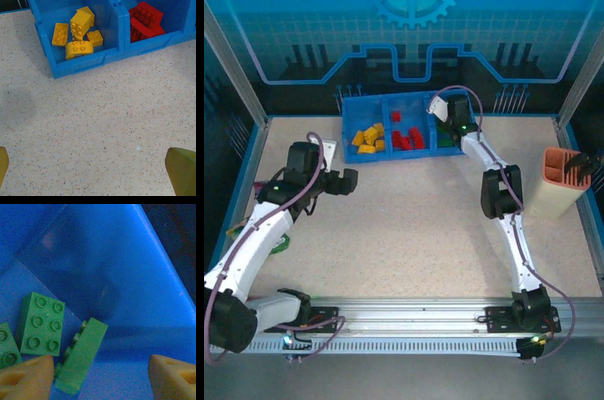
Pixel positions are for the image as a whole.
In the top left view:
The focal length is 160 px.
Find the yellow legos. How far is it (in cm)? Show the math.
Pixel: (77, 32)
Edges: (78, 36), (82, 11)
Size in the image = √((82 - 78)² + (36 - 11)²) = 25 px
True size ≈ 5.5 cm
Distance = focal length · true size / size in the image = 160 · 5.5 / 25 = 35.2 cm
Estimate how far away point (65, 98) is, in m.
0.339
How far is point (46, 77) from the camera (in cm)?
35.9
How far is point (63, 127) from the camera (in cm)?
31.6
